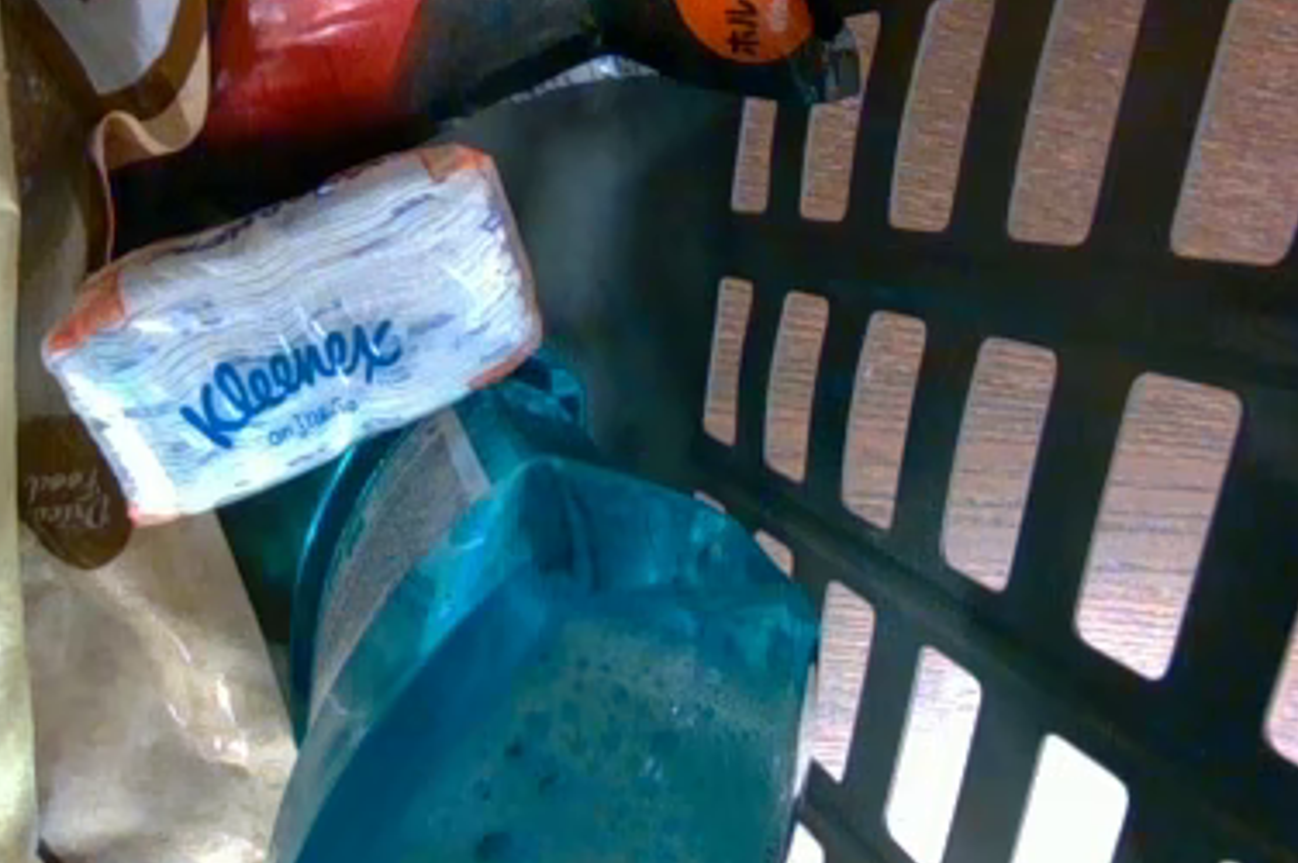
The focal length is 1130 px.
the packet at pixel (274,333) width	3.1 cm
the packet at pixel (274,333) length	5.9 cm
